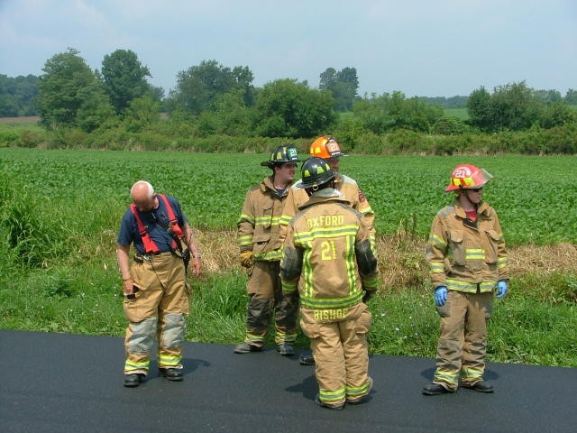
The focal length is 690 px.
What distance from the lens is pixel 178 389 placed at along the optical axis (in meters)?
5.73

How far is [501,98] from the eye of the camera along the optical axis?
64.1m

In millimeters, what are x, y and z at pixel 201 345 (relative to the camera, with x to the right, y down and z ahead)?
(-900, 1328, 7137)

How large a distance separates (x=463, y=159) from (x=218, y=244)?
34.8 meters

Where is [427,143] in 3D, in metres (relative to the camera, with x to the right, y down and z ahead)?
(9.45, -4.92, 46.81)

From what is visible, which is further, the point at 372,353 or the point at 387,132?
the point at 387,132

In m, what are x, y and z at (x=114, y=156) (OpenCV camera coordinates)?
(-11.39, -3.91, 45.06)

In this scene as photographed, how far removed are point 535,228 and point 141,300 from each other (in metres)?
7.62

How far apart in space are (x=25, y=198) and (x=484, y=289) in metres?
8.55

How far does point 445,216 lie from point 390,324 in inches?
68.5

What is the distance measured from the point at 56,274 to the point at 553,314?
255 inches

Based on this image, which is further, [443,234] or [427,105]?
[427,105]

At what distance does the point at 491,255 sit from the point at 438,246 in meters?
0.45

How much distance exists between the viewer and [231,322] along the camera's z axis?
302 inches

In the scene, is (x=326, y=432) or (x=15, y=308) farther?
(x=15, y=308)

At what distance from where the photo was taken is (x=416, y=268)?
9.40 m

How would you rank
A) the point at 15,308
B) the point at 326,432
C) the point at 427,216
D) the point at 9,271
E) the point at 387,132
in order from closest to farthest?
the point at 326,432, the point at 15,308, the point at 9,271, the point at 427,216, the point at 387,132

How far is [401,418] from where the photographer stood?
16.4 ft

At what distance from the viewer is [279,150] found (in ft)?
22.6

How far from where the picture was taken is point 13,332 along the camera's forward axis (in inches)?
301

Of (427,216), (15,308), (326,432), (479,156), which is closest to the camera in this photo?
(326,432)

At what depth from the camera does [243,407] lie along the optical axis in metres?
5.24

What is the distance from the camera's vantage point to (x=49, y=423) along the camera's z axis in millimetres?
4906
